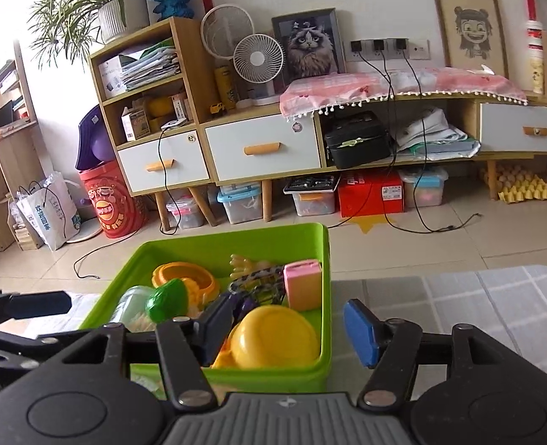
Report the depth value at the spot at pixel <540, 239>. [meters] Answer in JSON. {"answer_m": 0.735}
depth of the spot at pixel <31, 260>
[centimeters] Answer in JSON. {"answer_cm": 140.5}
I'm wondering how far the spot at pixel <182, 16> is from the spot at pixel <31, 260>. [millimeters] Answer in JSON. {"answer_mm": 1497}
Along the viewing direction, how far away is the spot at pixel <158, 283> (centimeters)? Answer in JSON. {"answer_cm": 33.8}
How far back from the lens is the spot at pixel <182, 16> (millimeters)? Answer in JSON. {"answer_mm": 966}
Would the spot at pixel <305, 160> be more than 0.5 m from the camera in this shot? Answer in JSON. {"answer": true}
